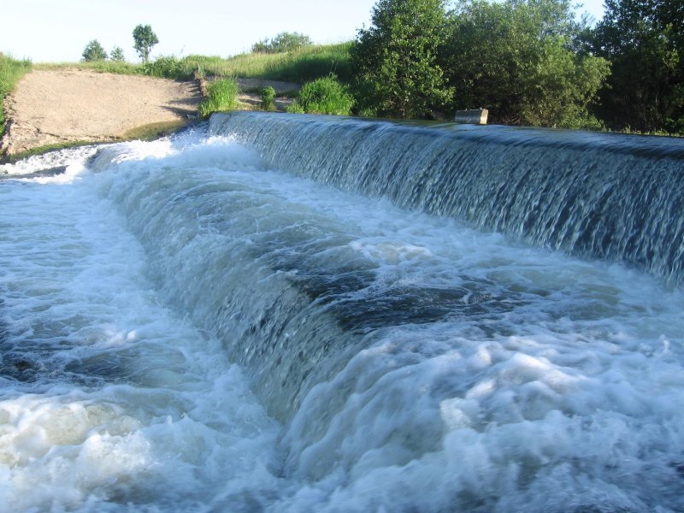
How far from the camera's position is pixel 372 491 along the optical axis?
2.49m

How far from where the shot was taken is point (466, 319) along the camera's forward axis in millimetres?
3715

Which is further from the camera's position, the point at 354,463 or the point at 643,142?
the point at 643,142

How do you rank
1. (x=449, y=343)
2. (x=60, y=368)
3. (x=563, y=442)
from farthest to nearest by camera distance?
(x=60, y=368) → (x=449, y=343) → (x=563, y=442)

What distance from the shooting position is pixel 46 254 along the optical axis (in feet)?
22.0

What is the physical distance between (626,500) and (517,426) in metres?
0.50

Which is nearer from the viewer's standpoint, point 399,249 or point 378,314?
point 378,314

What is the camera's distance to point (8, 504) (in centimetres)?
278

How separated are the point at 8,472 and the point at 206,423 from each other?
0.98 metres

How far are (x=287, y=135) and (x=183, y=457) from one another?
7.94 meters

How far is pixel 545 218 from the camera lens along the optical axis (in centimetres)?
559

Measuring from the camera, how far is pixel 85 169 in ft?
40.6

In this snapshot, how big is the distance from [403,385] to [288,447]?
71cm

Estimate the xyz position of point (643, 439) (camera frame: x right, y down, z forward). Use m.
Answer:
(1.18, 0.72, 2.53)

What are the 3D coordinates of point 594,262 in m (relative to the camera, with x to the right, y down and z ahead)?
(1.95, 0.04, 4.99)

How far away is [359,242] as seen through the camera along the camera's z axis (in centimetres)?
542

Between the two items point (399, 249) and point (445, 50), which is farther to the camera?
point (445, 50)

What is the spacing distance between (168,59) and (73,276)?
53.8ft

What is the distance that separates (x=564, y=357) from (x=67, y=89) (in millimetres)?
17348

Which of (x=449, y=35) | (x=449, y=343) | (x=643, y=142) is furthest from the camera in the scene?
(x=449, y=35)

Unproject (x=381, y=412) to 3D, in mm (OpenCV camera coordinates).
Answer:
(174, 683, 2832)

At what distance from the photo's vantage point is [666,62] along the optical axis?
50.3 feet

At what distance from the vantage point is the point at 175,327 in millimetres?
4902
